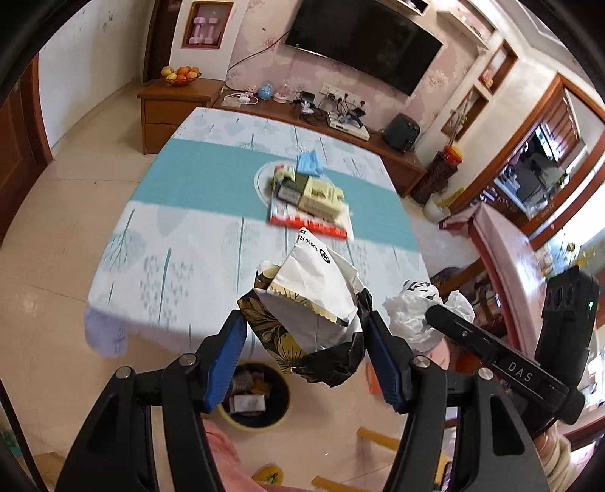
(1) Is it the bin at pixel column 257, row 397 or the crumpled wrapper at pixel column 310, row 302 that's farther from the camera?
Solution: the bin
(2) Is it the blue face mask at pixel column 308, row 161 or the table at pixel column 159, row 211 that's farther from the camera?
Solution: the blue face mask
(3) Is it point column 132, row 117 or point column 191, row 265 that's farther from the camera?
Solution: point column 132, row 117
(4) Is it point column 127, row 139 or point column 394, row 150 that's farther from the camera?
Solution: point column 394, row 150
